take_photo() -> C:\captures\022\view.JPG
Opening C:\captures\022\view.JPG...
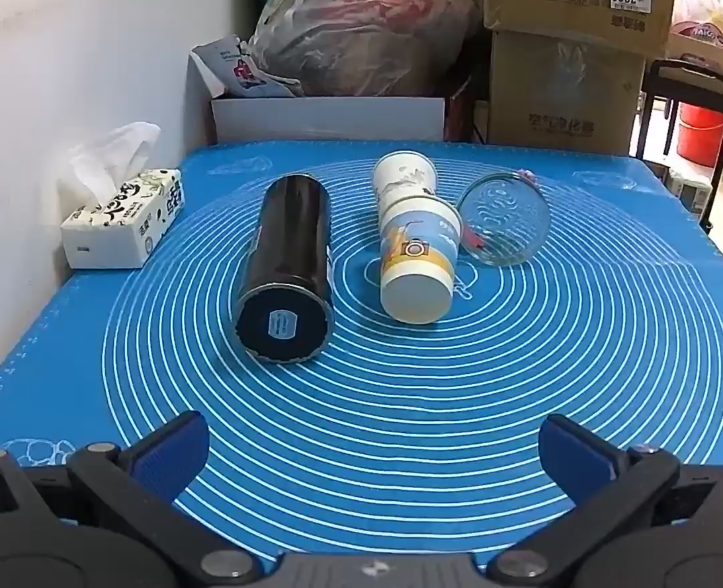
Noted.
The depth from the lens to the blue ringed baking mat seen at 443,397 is 0.32 m.
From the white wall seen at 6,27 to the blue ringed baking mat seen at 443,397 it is 0.49 m.
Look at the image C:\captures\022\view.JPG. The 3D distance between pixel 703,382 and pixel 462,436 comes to 0.20 m.
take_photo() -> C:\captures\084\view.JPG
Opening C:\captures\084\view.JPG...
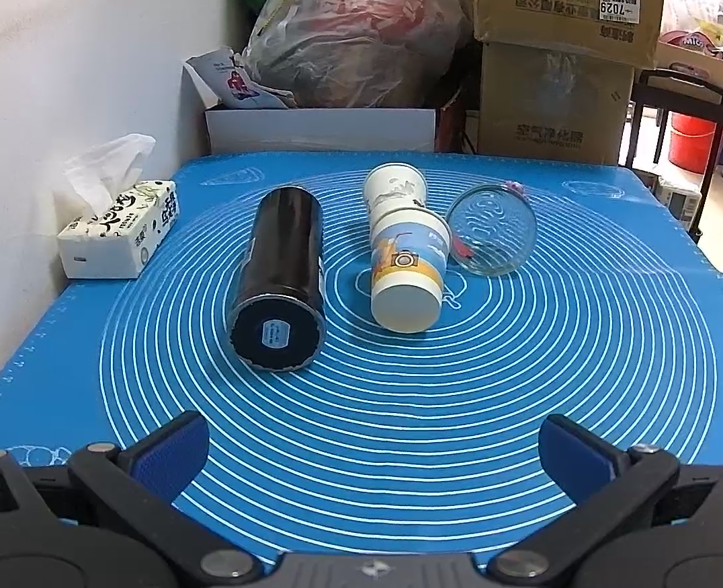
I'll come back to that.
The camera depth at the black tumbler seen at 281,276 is 0.35 m.
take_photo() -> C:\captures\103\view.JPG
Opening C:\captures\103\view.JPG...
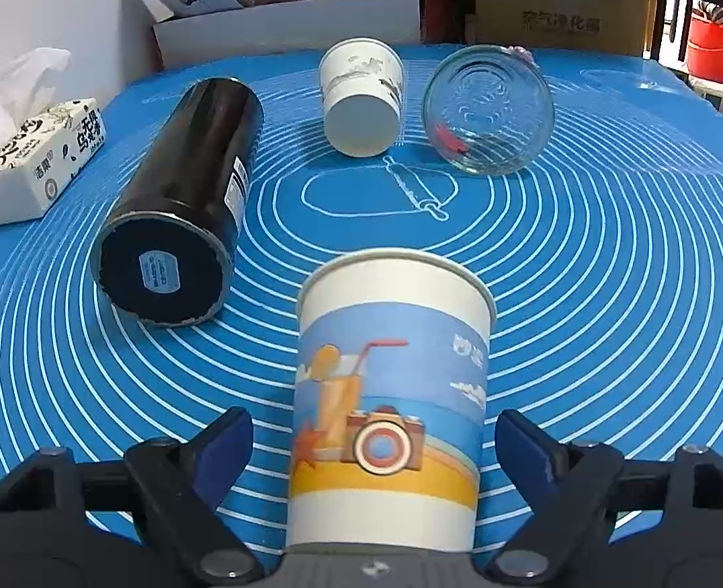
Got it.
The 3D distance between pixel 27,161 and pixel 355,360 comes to 0.33 m.
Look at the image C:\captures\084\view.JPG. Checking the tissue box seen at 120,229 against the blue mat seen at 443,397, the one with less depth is the blue mat.
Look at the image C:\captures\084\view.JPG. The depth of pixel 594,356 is 0.36 m.
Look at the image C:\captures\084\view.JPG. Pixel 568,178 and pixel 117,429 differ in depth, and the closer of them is pixel 117,429.
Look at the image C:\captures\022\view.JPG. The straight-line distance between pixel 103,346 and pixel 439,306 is 0.27 m.
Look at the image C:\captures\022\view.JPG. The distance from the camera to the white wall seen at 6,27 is 0.32 m.
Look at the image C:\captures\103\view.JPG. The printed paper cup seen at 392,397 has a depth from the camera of 0.13 m.
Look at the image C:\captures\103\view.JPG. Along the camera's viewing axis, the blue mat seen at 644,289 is 0.23 m out.
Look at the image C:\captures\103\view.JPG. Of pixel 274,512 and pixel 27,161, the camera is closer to pixel 274,512.
